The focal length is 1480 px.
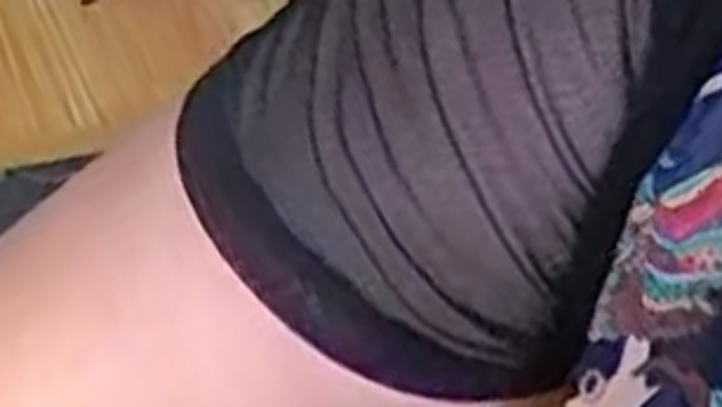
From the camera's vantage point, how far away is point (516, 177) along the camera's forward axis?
10.43 inches

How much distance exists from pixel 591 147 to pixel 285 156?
0.195 ft

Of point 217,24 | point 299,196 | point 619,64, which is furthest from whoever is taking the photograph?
point 217,24

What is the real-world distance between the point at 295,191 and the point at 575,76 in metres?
0.060

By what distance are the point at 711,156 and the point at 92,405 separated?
139 millimetres

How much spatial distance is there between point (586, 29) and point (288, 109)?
0.211ft

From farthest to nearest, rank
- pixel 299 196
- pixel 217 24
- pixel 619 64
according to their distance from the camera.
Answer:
pixel 217 24 > pixel 299 196 > pixel 619 64

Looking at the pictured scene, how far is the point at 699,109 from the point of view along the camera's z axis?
9.23 inches

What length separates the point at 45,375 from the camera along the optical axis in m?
0.310

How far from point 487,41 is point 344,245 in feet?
0.164

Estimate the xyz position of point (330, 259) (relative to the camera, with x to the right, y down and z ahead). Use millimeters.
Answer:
(-6, 11, 284)

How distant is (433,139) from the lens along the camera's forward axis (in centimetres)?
26.5

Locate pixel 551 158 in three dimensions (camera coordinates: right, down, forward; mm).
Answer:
(33, -8, 262)

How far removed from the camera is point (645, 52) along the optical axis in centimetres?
25.2

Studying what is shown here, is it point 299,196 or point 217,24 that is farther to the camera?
point 217,24

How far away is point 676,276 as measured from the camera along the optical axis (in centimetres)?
24.8

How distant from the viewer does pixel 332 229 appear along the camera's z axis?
0.282 m

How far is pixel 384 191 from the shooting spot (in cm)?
27.1

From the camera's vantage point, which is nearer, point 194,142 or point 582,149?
point 582,149

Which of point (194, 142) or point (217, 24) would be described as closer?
point (194, 142)

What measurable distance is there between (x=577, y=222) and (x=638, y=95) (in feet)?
0.085

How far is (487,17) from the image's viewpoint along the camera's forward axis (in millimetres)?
259

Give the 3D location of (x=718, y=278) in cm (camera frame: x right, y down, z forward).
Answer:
(5.8, 1.2, 24.9)
